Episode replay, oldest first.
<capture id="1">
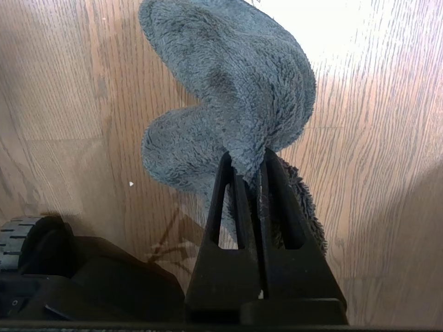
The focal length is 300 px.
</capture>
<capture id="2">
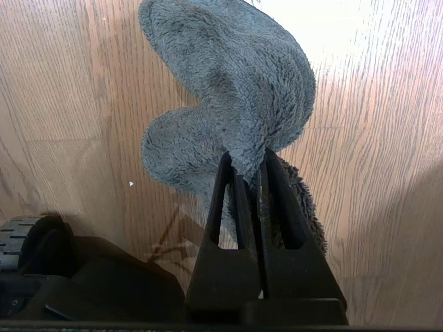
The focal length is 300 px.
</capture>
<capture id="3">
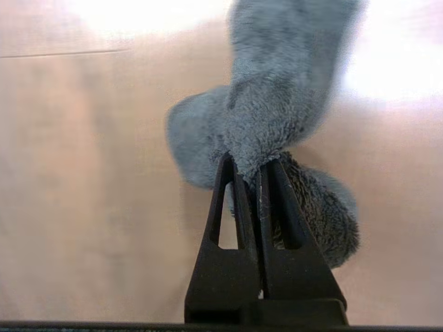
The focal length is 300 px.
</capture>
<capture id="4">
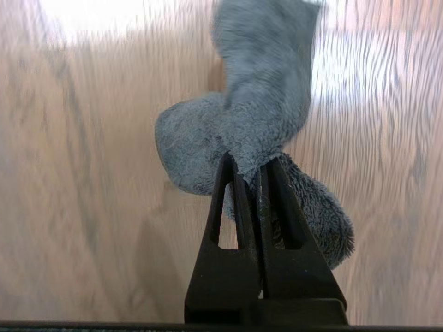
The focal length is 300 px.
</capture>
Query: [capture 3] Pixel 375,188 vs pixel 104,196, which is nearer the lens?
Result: Pixel 375,188
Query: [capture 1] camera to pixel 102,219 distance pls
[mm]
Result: 544 millimeters
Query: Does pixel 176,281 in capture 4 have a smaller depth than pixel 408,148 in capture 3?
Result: No
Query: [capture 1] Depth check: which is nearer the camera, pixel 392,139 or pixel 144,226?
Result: Pixel 392,139
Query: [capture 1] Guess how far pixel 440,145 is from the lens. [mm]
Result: 472 millimeters
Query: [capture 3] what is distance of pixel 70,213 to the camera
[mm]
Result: 305 millimeters
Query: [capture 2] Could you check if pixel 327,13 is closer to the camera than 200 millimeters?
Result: No
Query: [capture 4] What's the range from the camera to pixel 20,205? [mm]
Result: 384 millimeters
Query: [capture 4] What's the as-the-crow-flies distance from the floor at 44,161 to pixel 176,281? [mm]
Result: 231 millimeters
